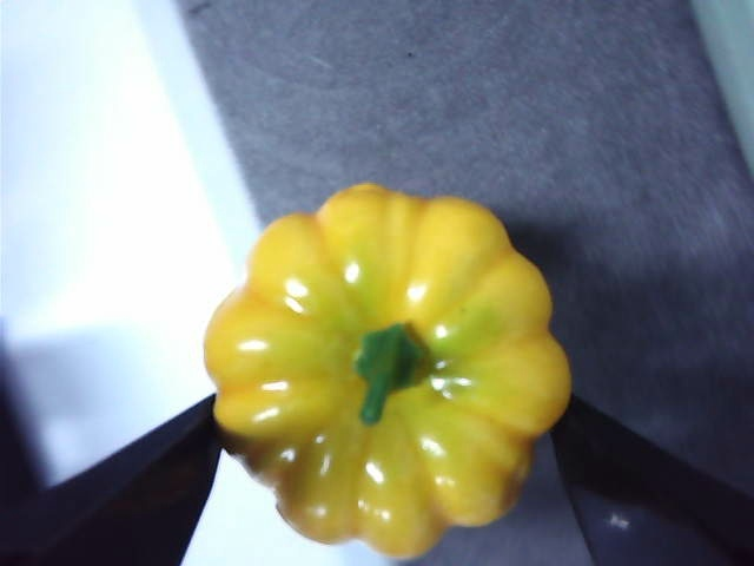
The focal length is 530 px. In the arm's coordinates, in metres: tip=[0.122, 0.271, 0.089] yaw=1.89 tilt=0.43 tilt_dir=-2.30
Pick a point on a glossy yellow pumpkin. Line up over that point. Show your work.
Glossy yellow pumpkin: at (387, 368)
Going straight down, the gripper lands at: (390, 408)
Gap right in the image ≈ 0.006 m
Gap up in the image ≈ 0.015 m
Image right, in the arm's axes = (cos(yaw), sin(yaw)) = (cos(1.89), sin(1.89)) = (-0.314, 0.949)
Image up, in the arm's axes = (-sin(yaw), cos(yaw)) = (-0.949, -0.314)
Move = gap right × image right + gap up × image up = 0.006 × (-0.314, 0.949) + 0.015 × (-0.949, -0.314) = (-0.016, 0.001) m
Goal = tip + move = (0.122, 0.271) + (-0.016, 0.001) = (0.106, 0.272) m
Length of the move = √((-0.016)² + 0.001²) = 0.016 m
Lined up to begin with (within 0.02 m)? 0.016 < 0.02, so yes
